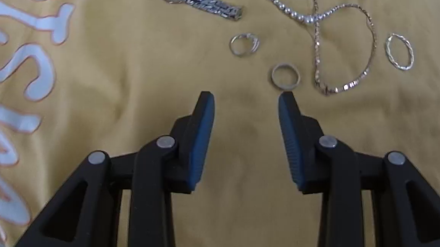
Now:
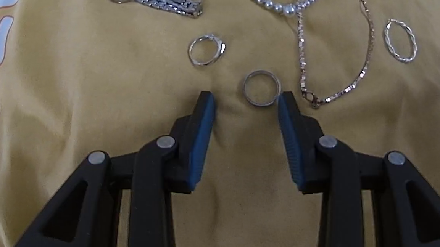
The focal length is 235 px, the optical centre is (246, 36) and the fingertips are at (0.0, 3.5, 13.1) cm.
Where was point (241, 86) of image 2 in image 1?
[270, 73]
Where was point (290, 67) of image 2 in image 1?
[308, 63]
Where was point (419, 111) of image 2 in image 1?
[413, 110]
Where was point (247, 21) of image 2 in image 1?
[276, 25]
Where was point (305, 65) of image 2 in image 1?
[319, 63]
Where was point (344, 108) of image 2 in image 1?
[348, 98]
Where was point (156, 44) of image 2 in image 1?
[204, 37]
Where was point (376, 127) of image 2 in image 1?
[375, 117]
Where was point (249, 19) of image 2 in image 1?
[278, 24]
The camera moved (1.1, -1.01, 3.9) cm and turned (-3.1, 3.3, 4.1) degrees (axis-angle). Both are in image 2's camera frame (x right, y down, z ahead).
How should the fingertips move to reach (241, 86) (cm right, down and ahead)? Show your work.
Same point in image 1: (270, 73)
Lens distortion: small
Without the rotation = (270, 73) rotated by (3.1, -3.3, -4.1) degrees = (258, 59)
Shift in y = 59 - 86 = -27 px
Pixels from centre = 59 - 36 = 23 px
Depth = (focal length * move down - pixels from centre * move ahead) / shift = (235 * (-1.01) - 23 * 3.9) / (-27) = (-237.35 - 89.7) / (-27) = -327.05 / (-27) = 12.1 cm
Right of the camera = (x - centre x) * depth / focal length = (241 - 246) * 12.1 / 235 = -0.3 cm
Down from the camera = (y - centre y) * depth / focal length = (86 - 36) * 12.1 / 235 = 2.6 cm
From the fingertips = (right, down, depth) - fingertips = (-0.3, 2.6, 12.1) - (0.0, 3.5, 13.1) = (-0.3, -0.9, -1.0) cm
Would the fingertips close on that exact spot? maybe
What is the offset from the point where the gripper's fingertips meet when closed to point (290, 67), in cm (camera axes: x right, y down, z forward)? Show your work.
Same point in image 1: (308, 63)
Lens distortion: small
Without the rotation = (308, 63) rotated by (3.1, -3.3, -4.1) degrees = (295, 46)
Shift in y = 46 - 67 = -21 px
Pixels from centre = 46 - 36 = 10 px
Depth = (focal length * move down - pixels from centre * move ahead) / shift = (235 * (-1.01) - 10 * 3.9) / (-21) = (-237.35 - 39) / (-21) = -276.35 / (-21) = 13.2 cm
Right of the camera = (x - centre x) * depth / focal length = (290 - 246) * 13.2 / 235 = 2.5 cm
Down from the camera = (y - centre y) * depth / focal length = (67 - 36) * 13.2 / 235 = 1.7 cm
From the fingertips = (right, down, depth) - fingertips = (2.5, 1.7, 13.2) - (0.0, 3.5, 13.1) = (2.5, -1.8, 0.1) cm
Would the fingertips close on that exact spot? maybe
